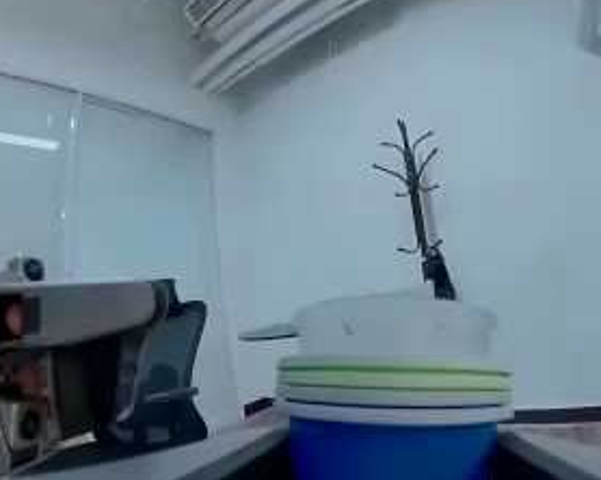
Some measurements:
<question>Tell me the distance from the viewpoint to the spot at pixel [476, 91]. Reply in plain English.</question>
<answer>The spot at pixel [476, 91] sits about 1.59 metres away.</answer>
<question>Which of the spot at pixel [187, 403] and the spot at pixel [483, 228] is the camera farther from? Reply in plain English.</question>
<answer>It would be the spot at pixel [483, 228].</answer>
<question>Estimate depth: the spot at pixel [563, 180]. Reply in plain English.</question>
<answer>The spot at pixel [563, 180] sits about 1.26 metres away.</answer>
<question>Out of the spot at pixel [247, 72] and the spot at pixel [556, 351], which is closer in? Reply in plain English.</question>
<answer>That's the spot at pixel [556, 351].</answer>
<question>Judging from the image, how far is the spot at pixel [563, 180] from the spot at pixel [556, 351]? Reply in plain English.</question>
<answer>Somewhere around 0.87 metres.</answer>
<question>What's the depth to the spot at pixel [275, 187]? Reply in plain English.</question>
<answer>Somewhere near 2.55 metres.</answer>
<question>Tell me how far it is between the spot at pixel [187, 403] and the spot at pixel [483, 228]. Reply in plain English.</question>
<answer>Best guess: 1.56 metres.</answer>
